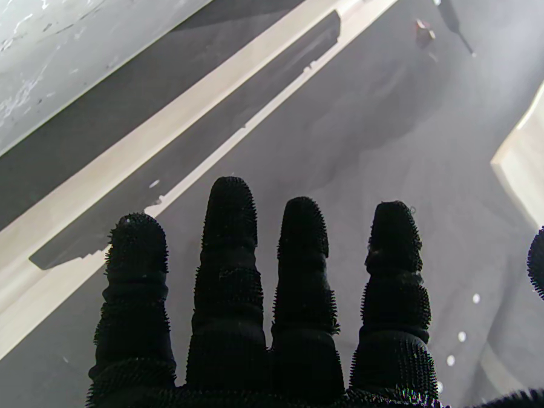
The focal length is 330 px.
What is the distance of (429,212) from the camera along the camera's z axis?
0.639 meters

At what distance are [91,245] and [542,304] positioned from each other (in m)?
0.978

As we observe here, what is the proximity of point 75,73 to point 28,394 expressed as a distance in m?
0.350

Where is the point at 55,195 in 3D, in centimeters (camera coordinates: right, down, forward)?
(-24.7, -0.9, 39.9)

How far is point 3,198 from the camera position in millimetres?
378

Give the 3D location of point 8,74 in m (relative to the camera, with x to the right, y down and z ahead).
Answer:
(-0.209, -0.103, 0.276)

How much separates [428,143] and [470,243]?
0.236 meters

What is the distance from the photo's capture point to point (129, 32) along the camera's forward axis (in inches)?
14.83

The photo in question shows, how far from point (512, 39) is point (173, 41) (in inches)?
32.12

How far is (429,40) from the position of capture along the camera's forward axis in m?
0.660

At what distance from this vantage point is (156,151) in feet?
1.469

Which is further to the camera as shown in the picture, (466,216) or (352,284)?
(466,216)

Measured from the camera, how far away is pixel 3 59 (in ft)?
0.843

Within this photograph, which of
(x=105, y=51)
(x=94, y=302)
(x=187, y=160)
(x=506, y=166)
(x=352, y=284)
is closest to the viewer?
(x=105, y=51)

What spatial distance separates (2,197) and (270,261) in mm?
330

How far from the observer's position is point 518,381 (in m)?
0.715

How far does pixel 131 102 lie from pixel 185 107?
6.7 cm

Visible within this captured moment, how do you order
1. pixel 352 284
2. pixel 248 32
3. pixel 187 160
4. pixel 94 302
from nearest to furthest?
pixel 94 302 < pixel 187 160 < pixel 248 32 < pixel 352 284

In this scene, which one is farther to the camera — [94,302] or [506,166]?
[506,166]

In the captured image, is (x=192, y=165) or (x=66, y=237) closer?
(x=66, y=237)

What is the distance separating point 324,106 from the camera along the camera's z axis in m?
0.556

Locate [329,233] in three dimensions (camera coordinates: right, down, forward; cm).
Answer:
(9.7, 4.9, 55.0)

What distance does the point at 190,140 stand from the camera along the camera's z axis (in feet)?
1.530
